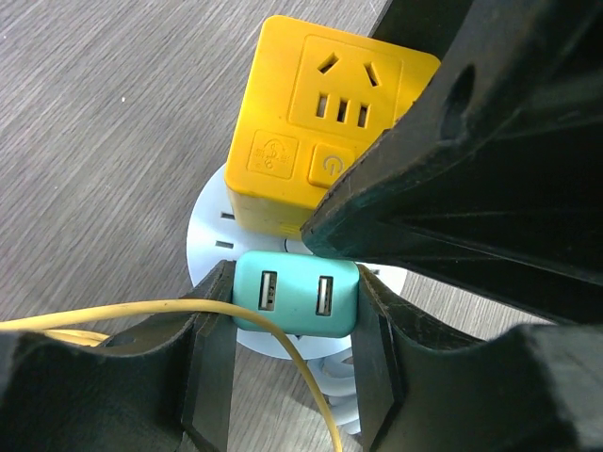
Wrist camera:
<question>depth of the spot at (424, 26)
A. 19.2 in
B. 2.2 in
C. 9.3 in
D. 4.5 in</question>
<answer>D</answer>
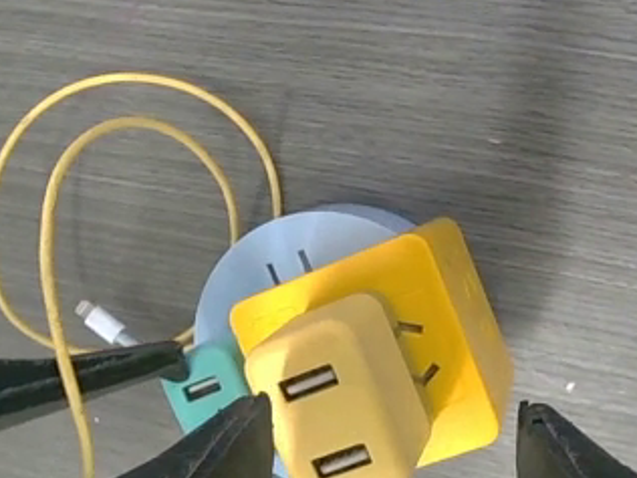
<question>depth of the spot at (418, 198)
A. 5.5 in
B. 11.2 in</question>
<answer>B</answer>
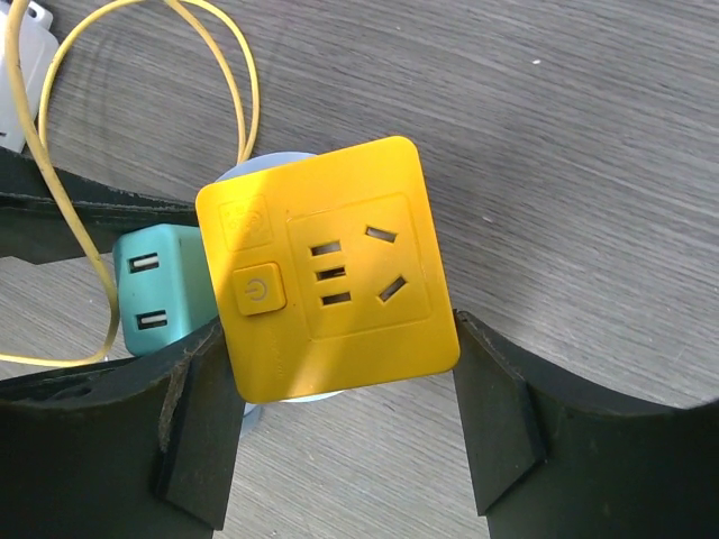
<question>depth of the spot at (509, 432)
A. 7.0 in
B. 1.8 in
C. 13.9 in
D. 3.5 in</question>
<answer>D</answer>
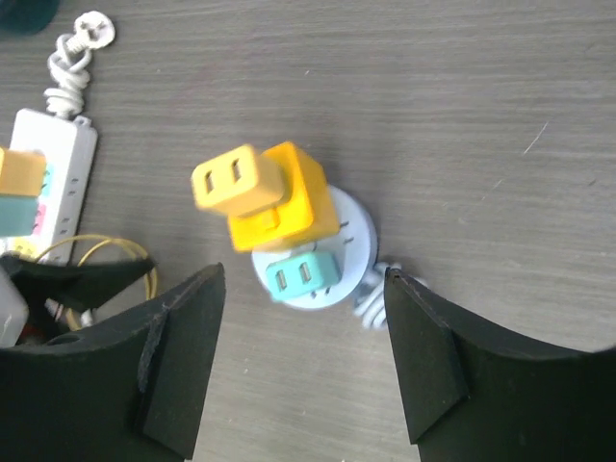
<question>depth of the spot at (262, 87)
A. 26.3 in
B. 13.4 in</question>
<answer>B</answer>
